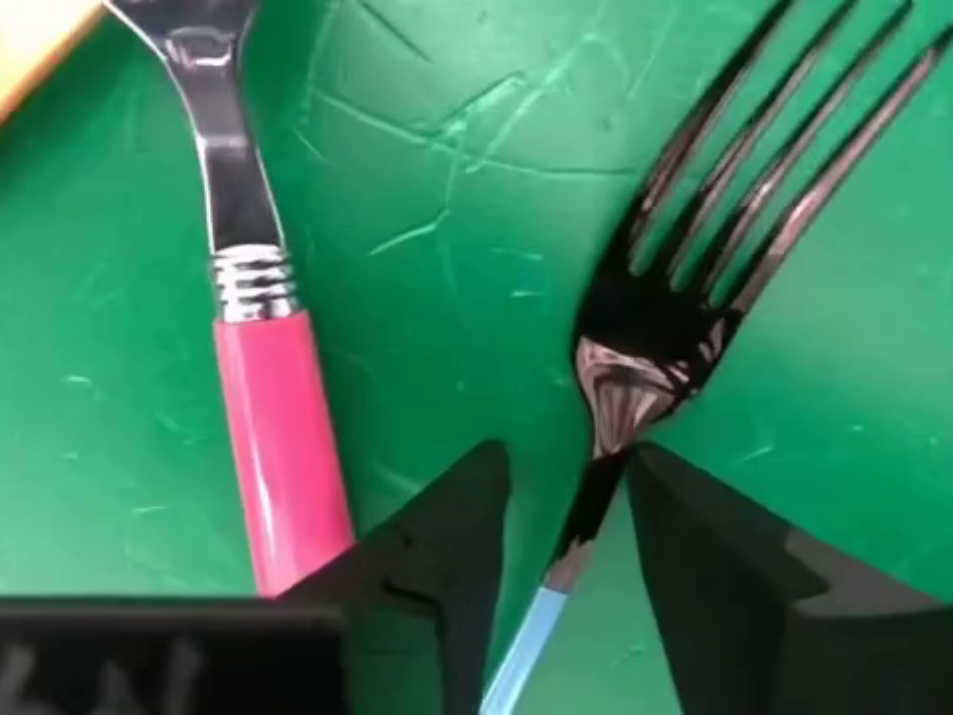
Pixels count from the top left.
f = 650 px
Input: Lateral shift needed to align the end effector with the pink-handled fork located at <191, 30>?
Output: 50 millimeters left.
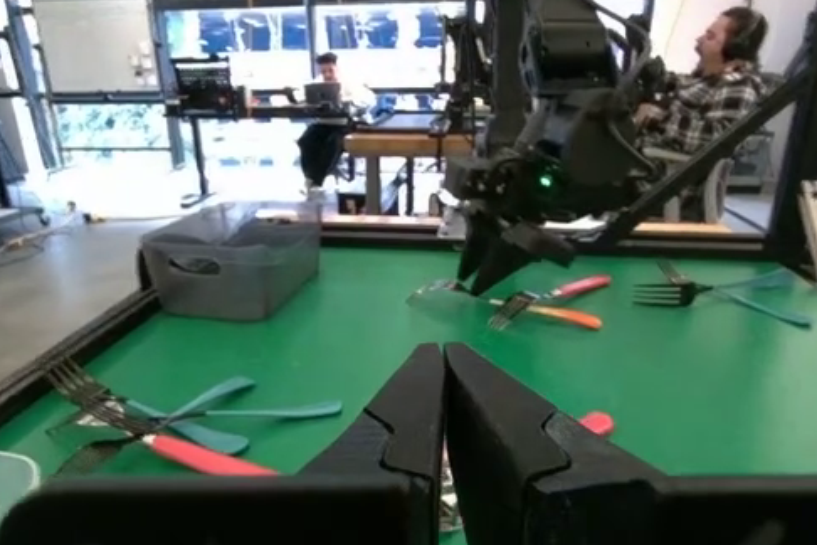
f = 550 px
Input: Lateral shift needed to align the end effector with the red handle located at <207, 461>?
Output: 125 millimeters left.
